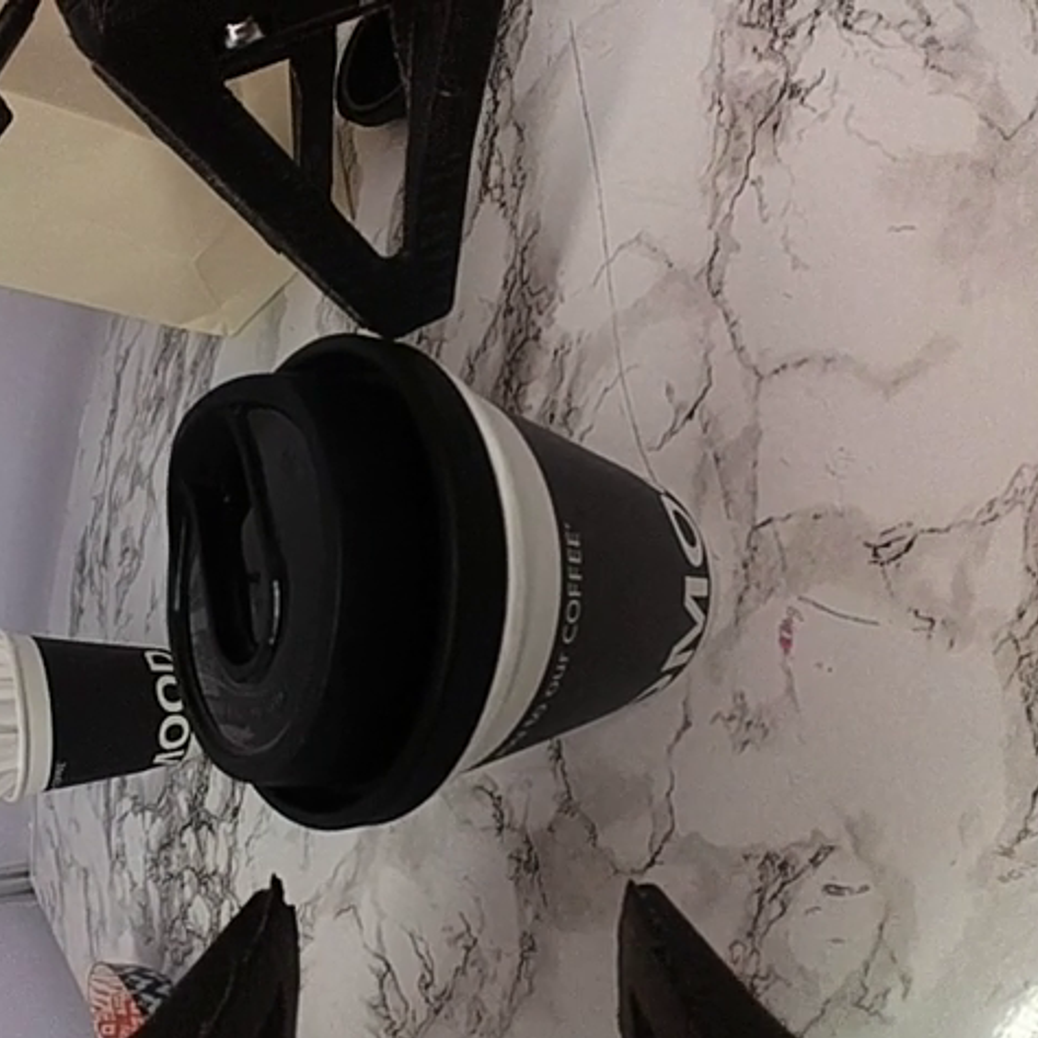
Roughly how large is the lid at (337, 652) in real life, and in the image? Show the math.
True size ≈ 8.2 cm
Opposite edges: (337, 338), (337, 826)
Size in the image = 826 - 338 = 488 px
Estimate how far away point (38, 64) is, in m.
0.208
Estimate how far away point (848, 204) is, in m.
0.168
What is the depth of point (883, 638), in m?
0.160
